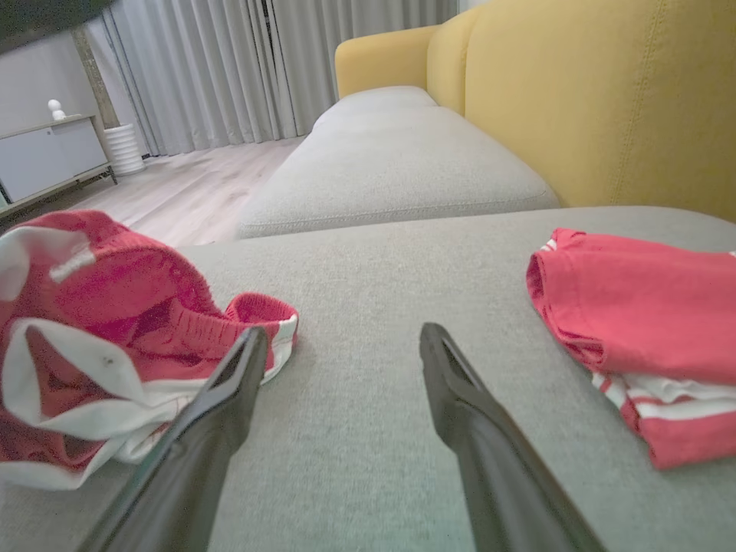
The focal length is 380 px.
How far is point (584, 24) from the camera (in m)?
0.53
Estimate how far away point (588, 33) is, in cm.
52.4
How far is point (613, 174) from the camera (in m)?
0.52
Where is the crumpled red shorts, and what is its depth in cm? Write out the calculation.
Location: (99, 307)
Edge pixels: (43, 488), (164, 244)
Span in the image = √((164 - 43)² + (488 - 244)²) = 272 px
Actual span ≈ 12.7 cm
Depth = focal length · actual span / span in the image = 380 · 12.7 / 272 = 17.7 cm
